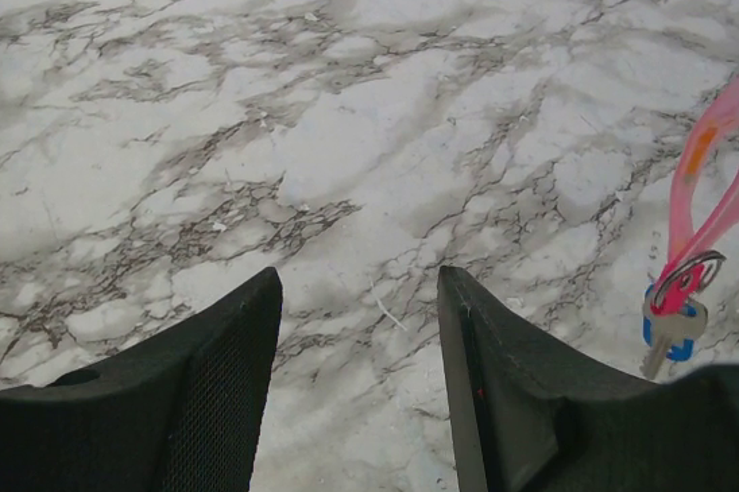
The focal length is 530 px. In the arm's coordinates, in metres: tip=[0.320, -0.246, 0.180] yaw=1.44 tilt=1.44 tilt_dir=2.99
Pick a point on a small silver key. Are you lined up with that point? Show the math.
Small silver key: pixel (669, 330)
Spot straight below the gripper: (338, 407)
Error right in the picture ≈ 0.126 m
Error up in the picture ≈ 0.007 m
Picture right, in the arm's axes = (cos(yaw), sin(yaw)) = (cos(1.44), sin(1.44)) = (0.130, 0.991)
Picture up, in the arm's axes = (-sin(yaw), cos(yaw)) = (-0.991, 0.130)
Move = error right · picture right + error up · picture up = 0.126 · (0.130, 0.991) + 0.007 · (-0.991, 0.130) = (0.009, 0.126) m
New position = tip + move = (0.320, -0.246) + (0.009, 0.126) = (0.329, -0.120) m
Length of the move = √(0.009² + 0.126²) = 0.126 m
Lined up (within 0.02 m)? 0.126 ≥ 0.02, so no
